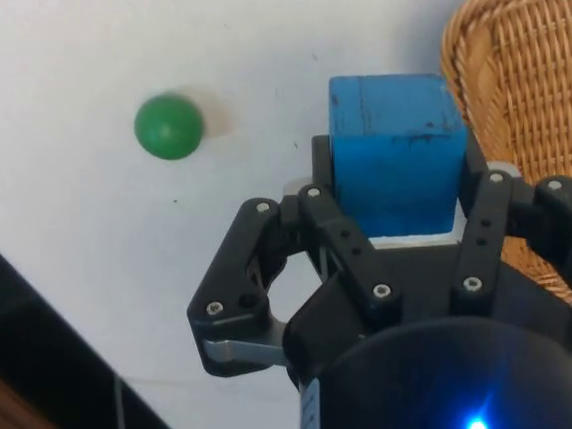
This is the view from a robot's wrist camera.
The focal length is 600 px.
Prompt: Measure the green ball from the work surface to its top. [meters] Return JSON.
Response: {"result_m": 0.040}

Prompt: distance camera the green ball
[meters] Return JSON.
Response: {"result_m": 0.392}

